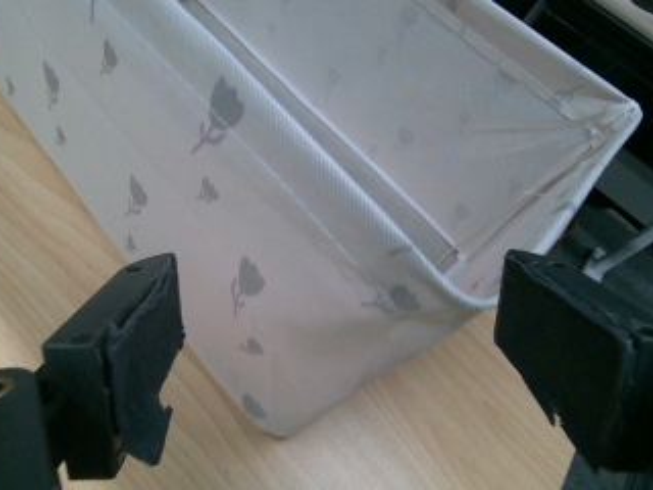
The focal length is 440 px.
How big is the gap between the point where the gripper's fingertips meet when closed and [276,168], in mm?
65

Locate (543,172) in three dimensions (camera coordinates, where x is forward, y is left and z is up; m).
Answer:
(0.372, -0.178, 0.059)

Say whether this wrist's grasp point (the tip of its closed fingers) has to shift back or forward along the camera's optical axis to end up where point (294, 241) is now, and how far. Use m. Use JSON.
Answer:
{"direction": "forward", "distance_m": 0.060}

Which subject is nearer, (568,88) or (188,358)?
(188,358)

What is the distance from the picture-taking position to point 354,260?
0.517 feet

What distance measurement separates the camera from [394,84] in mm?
429

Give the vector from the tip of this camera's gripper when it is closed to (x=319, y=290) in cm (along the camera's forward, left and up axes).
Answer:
(6.4, 0.6, -1.0)

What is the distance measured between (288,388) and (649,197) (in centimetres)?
168.0

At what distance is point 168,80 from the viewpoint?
0.601ft

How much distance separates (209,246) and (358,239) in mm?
93

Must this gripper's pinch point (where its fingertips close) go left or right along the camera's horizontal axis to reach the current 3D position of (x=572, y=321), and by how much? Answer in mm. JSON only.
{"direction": "right", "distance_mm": 37}

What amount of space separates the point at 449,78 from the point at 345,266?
0.969ft

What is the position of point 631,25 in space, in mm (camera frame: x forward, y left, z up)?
(912, -606, 437)

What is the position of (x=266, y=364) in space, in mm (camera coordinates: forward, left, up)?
(230, 32, -63)

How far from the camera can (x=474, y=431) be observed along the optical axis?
339mm

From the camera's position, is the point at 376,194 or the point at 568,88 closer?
the point at 568,88

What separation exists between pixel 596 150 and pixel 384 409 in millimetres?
238

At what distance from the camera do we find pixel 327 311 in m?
0.179

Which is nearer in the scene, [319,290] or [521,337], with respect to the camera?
[521,337]

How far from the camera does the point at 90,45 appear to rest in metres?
0.211

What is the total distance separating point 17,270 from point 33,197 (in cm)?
6.3

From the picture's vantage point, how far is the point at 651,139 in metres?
1.442

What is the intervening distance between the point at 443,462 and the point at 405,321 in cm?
20.3

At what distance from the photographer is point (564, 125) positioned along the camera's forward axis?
0.351 metres

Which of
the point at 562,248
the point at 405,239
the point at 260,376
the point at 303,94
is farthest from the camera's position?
the point at 562,248

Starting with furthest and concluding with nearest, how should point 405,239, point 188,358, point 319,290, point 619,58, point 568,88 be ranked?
point 619,58 → point 568,88 → point 188,358 → point 319,290 → point 405,239

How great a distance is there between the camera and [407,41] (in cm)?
40.4
